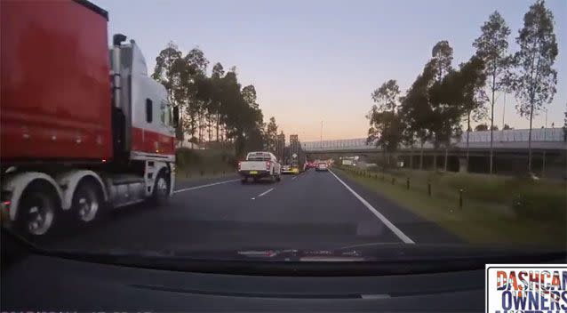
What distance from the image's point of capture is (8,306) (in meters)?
4.11

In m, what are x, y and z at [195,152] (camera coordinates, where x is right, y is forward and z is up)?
(-3.18, 18.05, 0.15)

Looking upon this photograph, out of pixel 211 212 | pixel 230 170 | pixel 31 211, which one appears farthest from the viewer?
pixel 230 170

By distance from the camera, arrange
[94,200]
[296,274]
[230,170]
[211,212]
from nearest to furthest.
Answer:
[296,274] → [94,200] → [211,212] → [230,170]

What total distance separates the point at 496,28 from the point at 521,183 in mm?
6076

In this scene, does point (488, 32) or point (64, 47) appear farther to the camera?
point (488, 32)

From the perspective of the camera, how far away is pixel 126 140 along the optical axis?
36.3 ft

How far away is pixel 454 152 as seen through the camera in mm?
48750

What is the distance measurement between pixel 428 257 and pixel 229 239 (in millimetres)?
3187

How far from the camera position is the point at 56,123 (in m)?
7.77

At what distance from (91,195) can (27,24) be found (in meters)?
3.60

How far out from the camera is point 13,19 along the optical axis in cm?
645

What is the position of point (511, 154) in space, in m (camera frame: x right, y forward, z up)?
(14.90, 32.47, 0.15)

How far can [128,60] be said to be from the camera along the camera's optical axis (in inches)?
427

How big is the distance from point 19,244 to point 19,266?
45 centimetres

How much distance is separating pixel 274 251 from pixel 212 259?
2.42 feet

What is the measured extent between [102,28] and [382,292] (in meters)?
6.89

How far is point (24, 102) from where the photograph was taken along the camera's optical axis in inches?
272

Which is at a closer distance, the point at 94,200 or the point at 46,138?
the point at 46,138

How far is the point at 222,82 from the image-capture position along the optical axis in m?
14.4

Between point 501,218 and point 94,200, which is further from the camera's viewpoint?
point 501,218

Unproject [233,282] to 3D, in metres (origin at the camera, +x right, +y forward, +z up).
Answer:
(-0.44, 4.36, -1.10)

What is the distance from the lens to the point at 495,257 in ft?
15.6
